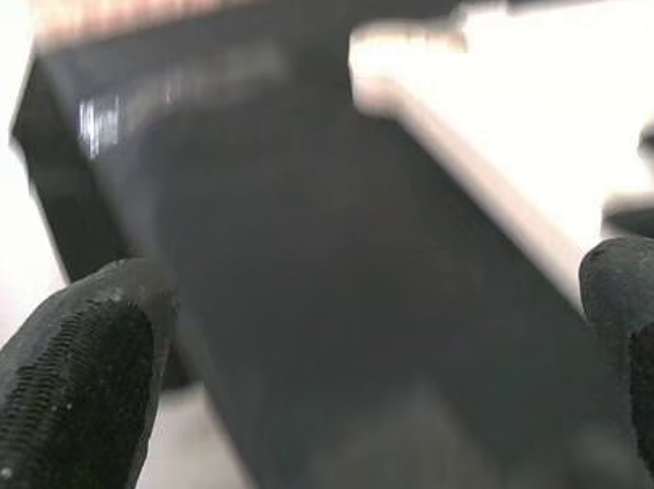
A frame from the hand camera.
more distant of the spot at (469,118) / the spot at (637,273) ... spot at (469,118)
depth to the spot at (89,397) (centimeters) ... 7.4
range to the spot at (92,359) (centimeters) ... 7.5
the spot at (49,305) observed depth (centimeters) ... 8.1
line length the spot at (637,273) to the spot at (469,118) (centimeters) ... 27.6
